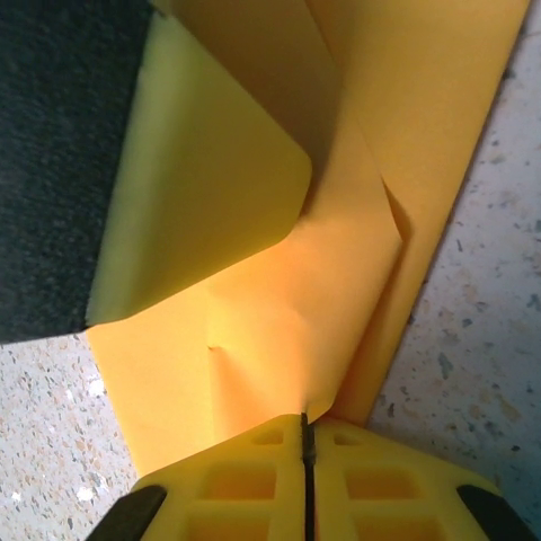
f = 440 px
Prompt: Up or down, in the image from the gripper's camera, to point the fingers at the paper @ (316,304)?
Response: up

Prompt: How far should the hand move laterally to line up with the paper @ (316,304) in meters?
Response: 0.001m right

